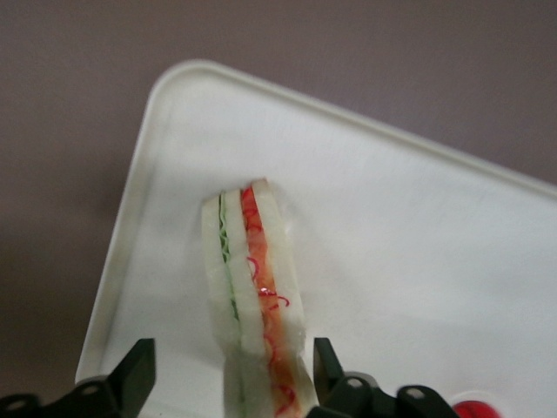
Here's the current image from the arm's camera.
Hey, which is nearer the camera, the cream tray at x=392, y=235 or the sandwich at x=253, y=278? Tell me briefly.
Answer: Looks like the sandwich.
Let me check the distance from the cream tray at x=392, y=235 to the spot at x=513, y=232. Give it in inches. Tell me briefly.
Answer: Approximately 3 inches.
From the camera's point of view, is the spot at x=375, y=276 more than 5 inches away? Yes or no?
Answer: yes
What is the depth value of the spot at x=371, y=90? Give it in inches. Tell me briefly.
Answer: Approximately 9 inches.
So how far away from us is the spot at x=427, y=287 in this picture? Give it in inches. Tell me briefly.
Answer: About 9 inches from the camera.
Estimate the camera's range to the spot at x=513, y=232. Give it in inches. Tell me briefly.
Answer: Estimated at 9 inches.
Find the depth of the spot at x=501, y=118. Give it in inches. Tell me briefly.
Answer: 9 inches or so.
